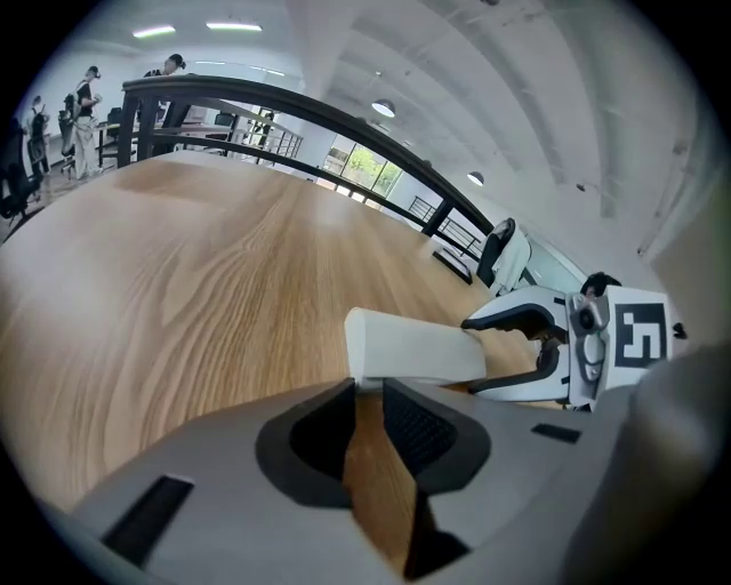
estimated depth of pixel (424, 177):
65 centimeters
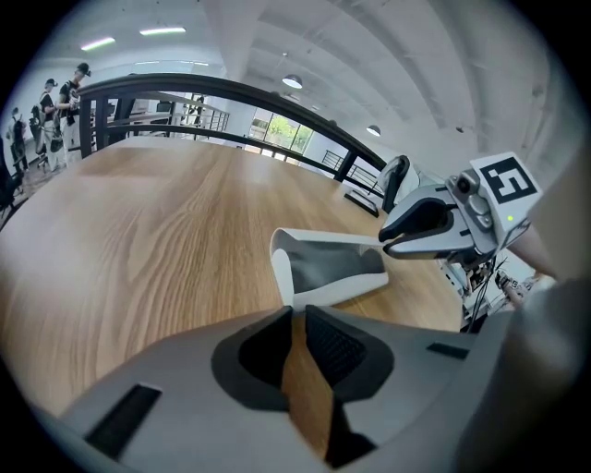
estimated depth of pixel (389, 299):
17 centimeters
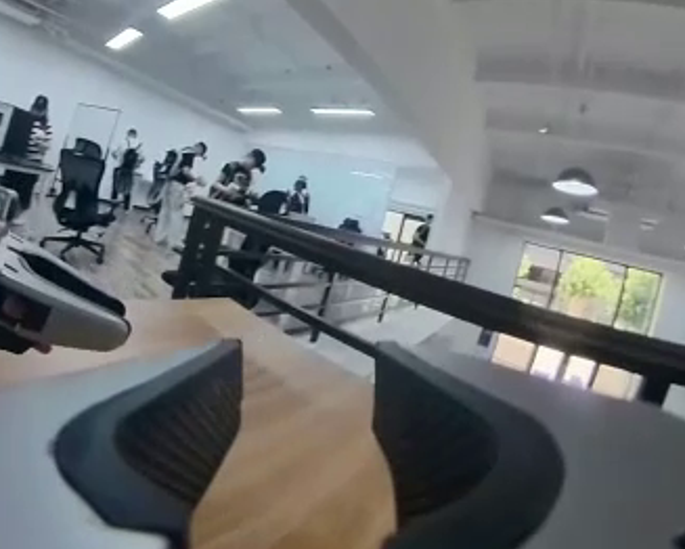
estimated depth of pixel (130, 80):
403 centimeters
